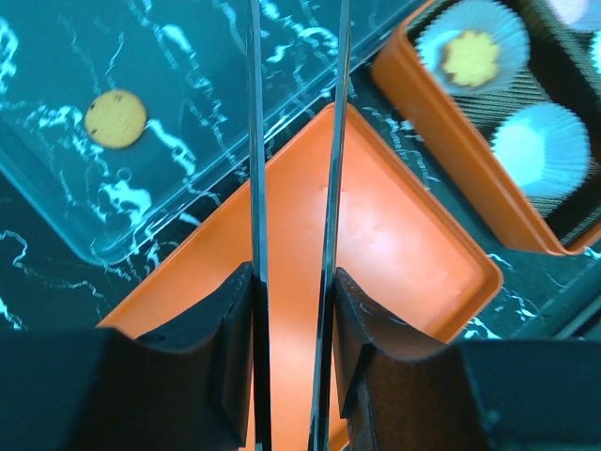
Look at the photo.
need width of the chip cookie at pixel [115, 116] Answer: 4.5 centimetres
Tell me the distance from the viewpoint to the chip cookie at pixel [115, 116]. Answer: 26.8 centimetres
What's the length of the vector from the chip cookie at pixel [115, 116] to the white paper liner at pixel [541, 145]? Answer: 33.4 centimetres
